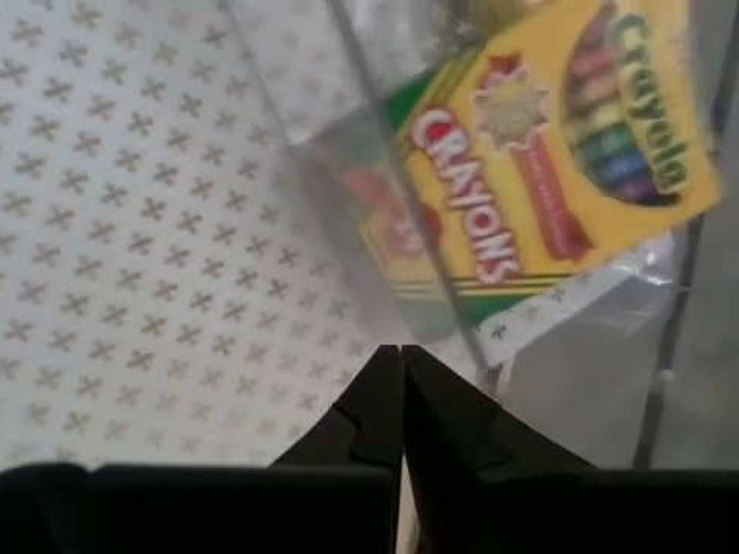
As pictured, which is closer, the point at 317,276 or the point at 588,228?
the point at 588,228

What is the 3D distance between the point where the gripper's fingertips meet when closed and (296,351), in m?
0.070

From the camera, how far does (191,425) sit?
0.159 m

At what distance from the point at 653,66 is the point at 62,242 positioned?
17.2 cm

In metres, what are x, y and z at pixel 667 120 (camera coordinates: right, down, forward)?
(0.083, -0.044, 0.142)

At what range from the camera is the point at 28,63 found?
135 millimetres

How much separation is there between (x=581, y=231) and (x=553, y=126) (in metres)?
0.032

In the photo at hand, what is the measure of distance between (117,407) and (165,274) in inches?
1.68

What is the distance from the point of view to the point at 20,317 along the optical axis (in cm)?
13.8

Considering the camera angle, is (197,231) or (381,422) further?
(197,231)

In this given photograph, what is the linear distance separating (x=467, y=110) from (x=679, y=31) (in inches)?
2.34

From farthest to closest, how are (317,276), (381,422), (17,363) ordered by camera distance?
(317,276) → (17,363) → (381,422)

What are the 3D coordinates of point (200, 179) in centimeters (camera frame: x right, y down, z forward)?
(-5.3, -3.1, 15.6)

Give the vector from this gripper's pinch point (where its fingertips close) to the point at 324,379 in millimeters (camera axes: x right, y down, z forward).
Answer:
(-23, 17, 66)

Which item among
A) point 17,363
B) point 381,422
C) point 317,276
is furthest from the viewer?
point 317,276

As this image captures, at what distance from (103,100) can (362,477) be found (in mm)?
148

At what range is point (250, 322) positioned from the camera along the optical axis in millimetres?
164

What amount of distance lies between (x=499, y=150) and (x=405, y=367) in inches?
3.09

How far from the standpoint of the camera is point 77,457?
14.6cm

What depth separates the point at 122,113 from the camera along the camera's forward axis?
0.146 meters

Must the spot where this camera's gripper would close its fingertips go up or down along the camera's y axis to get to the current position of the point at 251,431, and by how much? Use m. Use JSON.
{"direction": "down", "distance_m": 0.033}

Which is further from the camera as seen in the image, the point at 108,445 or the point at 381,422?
the point at 108,445

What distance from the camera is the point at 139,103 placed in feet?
0.483

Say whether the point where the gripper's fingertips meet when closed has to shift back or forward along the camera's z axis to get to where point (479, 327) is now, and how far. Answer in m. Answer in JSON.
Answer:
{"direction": "forward", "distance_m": 0.042}

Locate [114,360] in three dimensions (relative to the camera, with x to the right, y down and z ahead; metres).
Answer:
(-0.077, 0.025, 0.149)

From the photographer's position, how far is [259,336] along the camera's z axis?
0.544 feet

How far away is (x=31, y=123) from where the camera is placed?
5.38 inches
